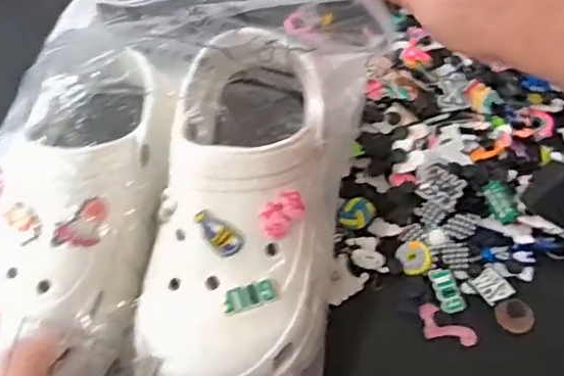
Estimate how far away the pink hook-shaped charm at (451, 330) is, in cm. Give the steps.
Edges: (418, 307), (475, 344)
Physical span ≈ 4.5 cm
Span in the image = √((475 − 418)² + (344 − 307)²) = 68 px
Focal length ≈ 580 px
Distance = focal length × physical span / span in the image = 580 × 4.5 / 68 = 38.4 cm
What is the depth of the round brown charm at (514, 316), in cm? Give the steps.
Edges: (494, 315), (534, 315)
Physical span ≈ 2.6 cm
Span in the image = 534 − 494 = 40 px
Distance = focal length × physical span / span in the image = 580 × 2.6 / 40 = 37.7 cm
